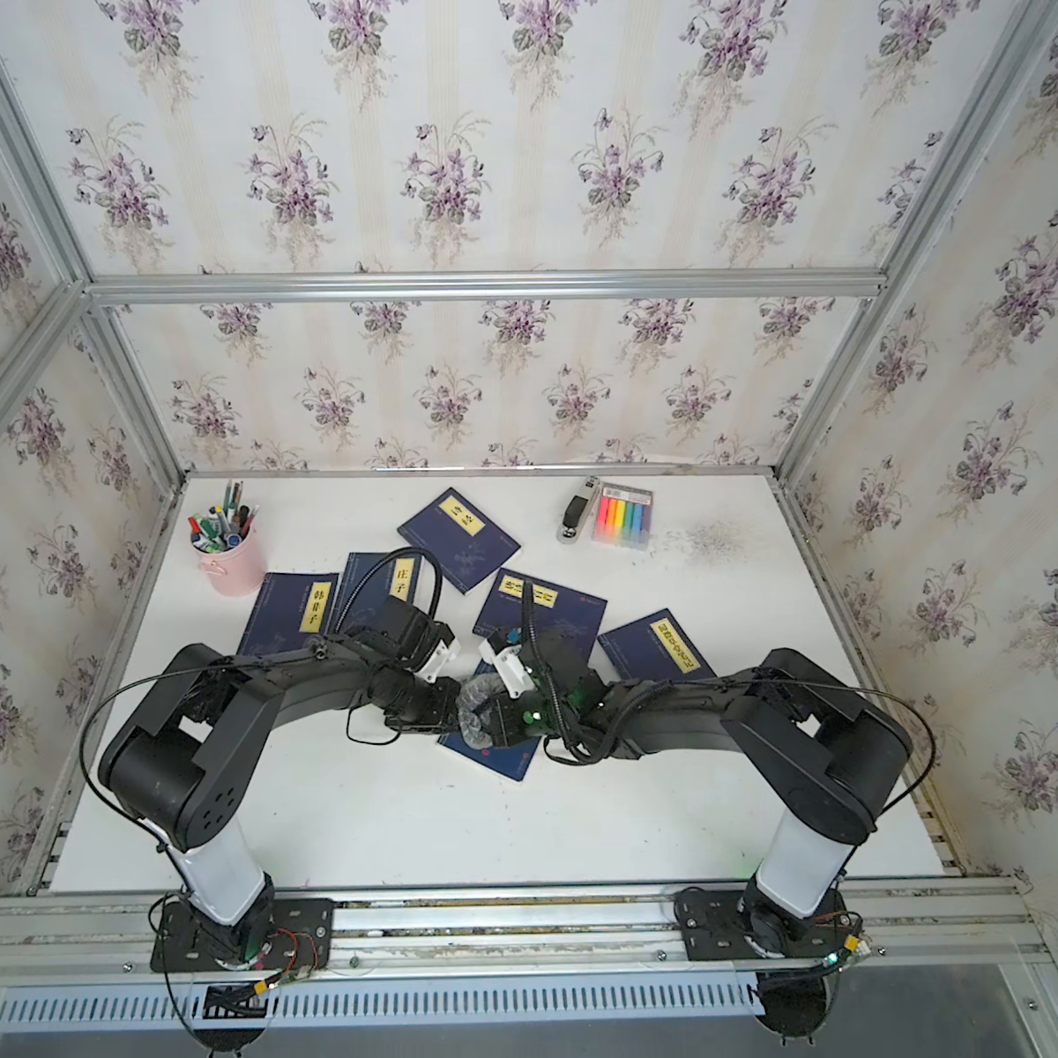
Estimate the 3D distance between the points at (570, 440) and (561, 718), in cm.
66.5
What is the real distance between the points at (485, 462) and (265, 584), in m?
0.483
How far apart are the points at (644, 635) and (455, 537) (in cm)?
35.5
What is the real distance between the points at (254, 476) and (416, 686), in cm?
64.8
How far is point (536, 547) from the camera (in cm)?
112.3
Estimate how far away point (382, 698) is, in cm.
71.3
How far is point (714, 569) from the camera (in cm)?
109.9
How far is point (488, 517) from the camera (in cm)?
113.8
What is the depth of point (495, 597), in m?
1.051
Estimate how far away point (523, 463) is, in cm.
128.0
